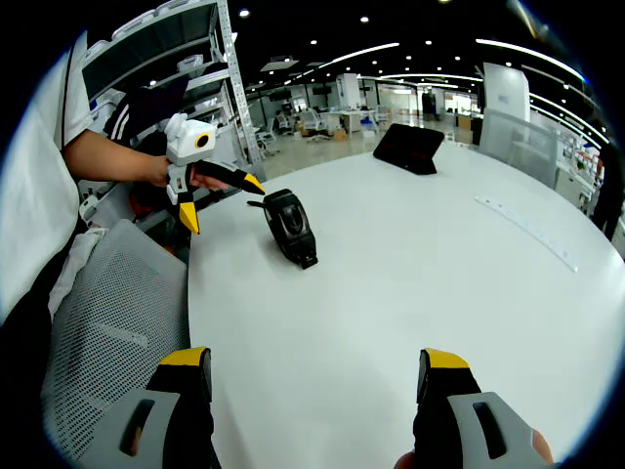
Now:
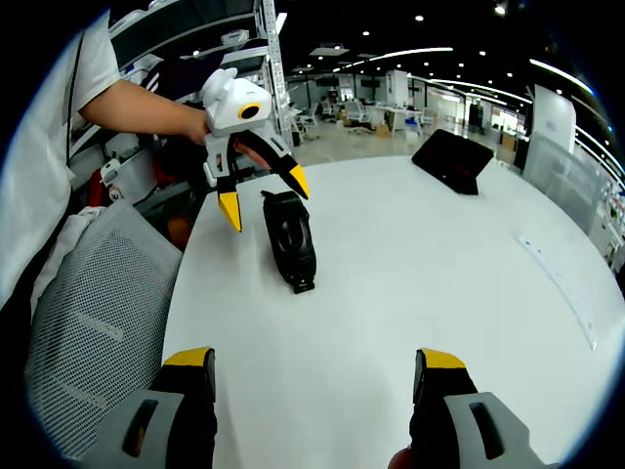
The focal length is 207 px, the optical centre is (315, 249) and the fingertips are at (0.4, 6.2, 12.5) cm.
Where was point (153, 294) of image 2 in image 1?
[170, 303]
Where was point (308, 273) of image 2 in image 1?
[311, 250]
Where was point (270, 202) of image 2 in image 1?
[271, 199]
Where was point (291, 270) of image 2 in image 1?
[296, 250]
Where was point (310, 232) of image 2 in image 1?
[306, 218]
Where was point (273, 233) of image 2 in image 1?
[278, 221]
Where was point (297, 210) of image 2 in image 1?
[294, 201]
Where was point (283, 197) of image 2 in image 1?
[280, 194]
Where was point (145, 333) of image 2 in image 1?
[170, 339]
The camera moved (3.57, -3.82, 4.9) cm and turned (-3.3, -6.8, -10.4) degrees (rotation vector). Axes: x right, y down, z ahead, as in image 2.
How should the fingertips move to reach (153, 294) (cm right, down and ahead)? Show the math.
Match in image 1: (170, 303)
Lens distortion: too large to triangulate
Depth by eye ≈ 22.8 cm
Right of the camera ≈ -23.4 cm
Down from the camera ≈ 6.5 cm
From the fingertips = (right, down, depth) - fingertips = (-23.4, 6.5, 22.8) - (0.4, 6.2, 12.5) = (-23.8, 0.3, 10.3) cm
Is that point where the fingertips would close? no
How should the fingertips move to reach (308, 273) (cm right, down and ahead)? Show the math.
Match in image 1: (311, 250)
Lens distortion: small
With the camera's turn undone = (311, 250) rotated by (3.3, 6.8, 10.4) degrees = (336, 240)
Disparity in y = 240 - 273 = -33 px
Pixels from centre = 240 - 249 = -9 px
Depth = (focal length × move down - pixels from centre × move ahead) / disparity = (207 × (-3.82) - (-9) × 4.9) / (-33) = (-790.74 - (-44.1)) / (-33) = -746.64 / (-33) = 22.6 cm
Right of the camera = (x - centre x) × depth / focal length = (308 - 315) × 22.6 / 207 = -0.8 cm
Down from the camera = (y - centre y) × depth / focal length = (273 - 249) × 22.6 / 207 = 2.6 cm
From the fingertips = (right, down, depth) - fingertips = (-0.8, 2.6, 22.6) - (0.4, 6.2, 12.5) = (-1.2, -3.6, 10.1) cm
Is that point where the fingertips would close? no
